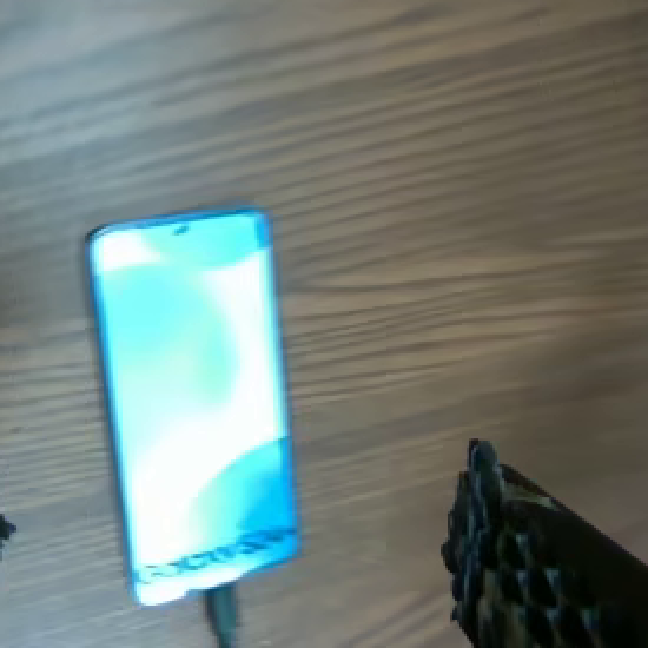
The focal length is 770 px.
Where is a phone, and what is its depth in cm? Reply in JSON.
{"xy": [180, 267], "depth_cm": 30.8}
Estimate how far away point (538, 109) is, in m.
0.38
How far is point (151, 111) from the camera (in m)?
0.31
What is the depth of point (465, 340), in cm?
37.6
